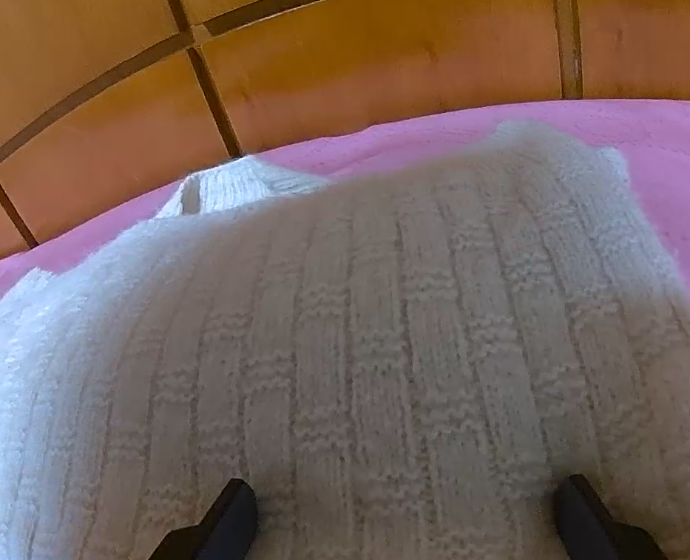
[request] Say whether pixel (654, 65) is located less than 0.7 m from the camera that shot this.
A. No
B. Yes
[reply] B.
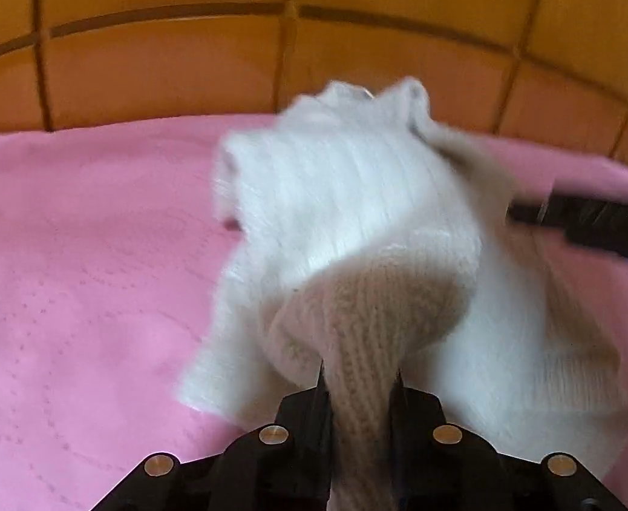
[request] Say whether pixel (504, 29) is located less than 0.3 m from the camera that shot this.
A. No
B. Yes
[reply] A.
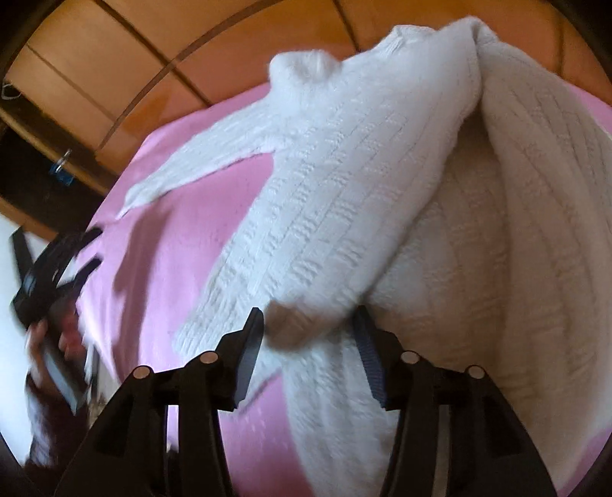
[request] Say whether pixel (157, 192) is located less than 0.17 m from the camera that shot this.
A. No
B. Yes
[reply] A.
